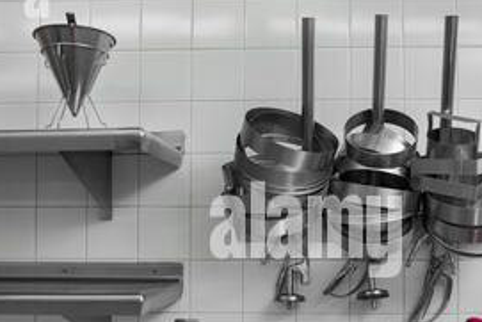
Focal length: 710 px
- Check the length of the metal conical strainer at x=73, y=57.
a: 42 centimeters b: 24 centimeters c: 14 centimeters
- b
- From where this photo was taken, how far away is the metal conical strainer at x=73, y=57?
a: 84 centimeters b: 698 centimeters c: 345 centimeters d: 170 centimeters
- d
